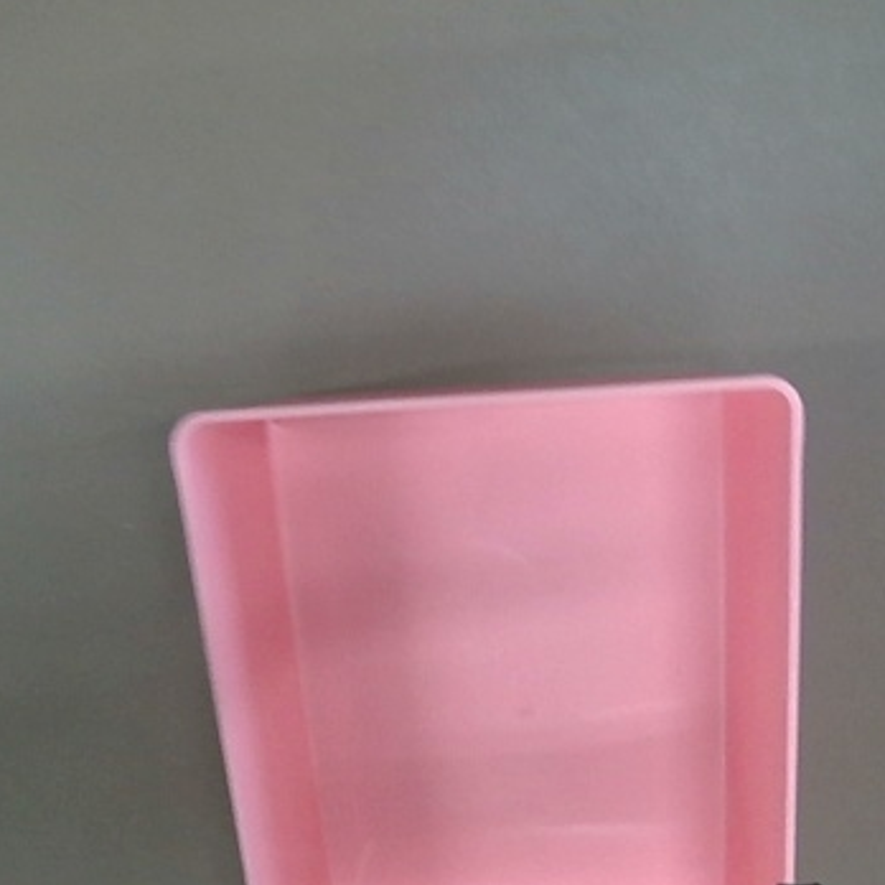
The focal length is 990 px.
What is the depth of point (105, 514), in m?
0.477
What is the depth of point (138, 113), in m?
0.427
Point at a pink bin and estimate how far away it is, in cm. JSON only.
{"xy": [492, 698], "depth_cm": 51.3}
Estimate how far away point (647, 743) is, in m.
0.524
